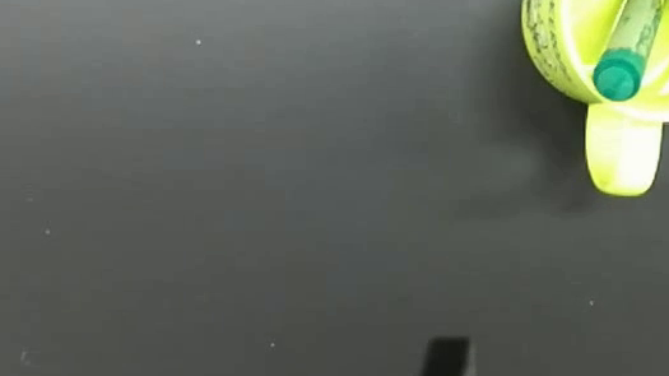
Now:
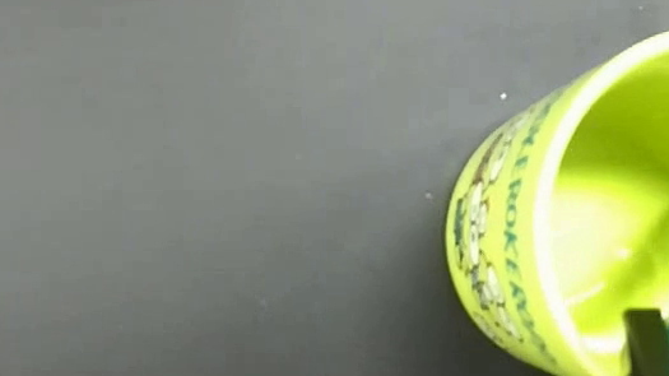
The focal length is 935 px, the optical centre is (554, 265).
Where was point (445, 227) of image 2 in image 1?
[522, 0]
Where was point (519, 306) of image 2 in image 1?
[553, 46]
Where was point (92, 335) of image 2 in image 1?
[316, 42]
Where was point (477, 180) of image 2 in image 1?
out of view
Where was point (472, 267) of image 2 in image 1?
[533, 25]
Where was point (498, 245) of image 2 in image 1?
[546, 10]
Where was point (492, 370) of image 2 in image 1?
[545, 95]
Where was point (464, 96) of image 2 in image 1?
out of view
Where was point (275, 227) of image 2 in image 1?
out of view
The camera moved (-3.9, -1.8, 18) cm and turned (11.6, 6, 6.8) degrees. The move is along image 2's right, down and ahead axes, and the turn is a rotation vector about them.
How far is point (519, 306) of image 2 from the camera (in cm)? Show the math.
In image 1: (553, 46)
Lens distortion: small
Corrected for the turn = (553, 46) rotated by (-11.6, -6, -6.8) degrees = (442, 245)
Shift in x = 442 - 519 = -77 px
Pixels from centre = 442 - 554 = -112 px
Depth = (focal length · move right - pixels from centre · move ahead) / shift = (935 · (-3.9) - (-112) · 18) / (-77) = (-3646.5 - (-2016)) / (-77) = -1630.5 / (-77) = 21.2 cm
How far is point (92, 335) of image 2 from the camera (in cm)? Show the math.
In image 1: (316, 42)
Lens distortion: small
Corrected for the turn = (316, 42) rotated by (-11.6, -6, -6.8) degrees = (202, 267)
Shift in x = 202 - 92 = 110 px
Pixels from centre = 202 - 554 = -352 px
Depth = (focal length · move right - pixels from centre · move ahead) / shift = (935 · (-3.9) - (-352) · 18) / 110 = (-3646.5 - (-6336)) / 110 = 2689.5 / 110 = 24.4 cm
